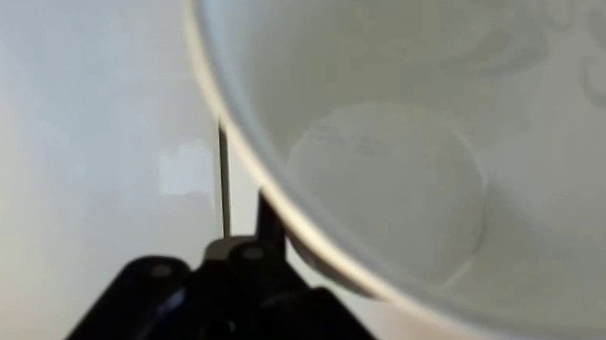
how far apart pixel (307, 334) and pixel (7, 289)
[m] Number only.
1.455
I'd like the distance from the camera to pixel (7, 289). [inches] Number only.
52.9
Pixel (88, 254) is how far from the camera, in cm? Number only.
136.3
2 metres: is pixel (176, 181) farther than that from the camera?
No.
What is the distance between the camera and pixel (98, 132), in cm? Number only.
134.0
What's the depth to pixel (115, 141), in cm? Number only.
134.8
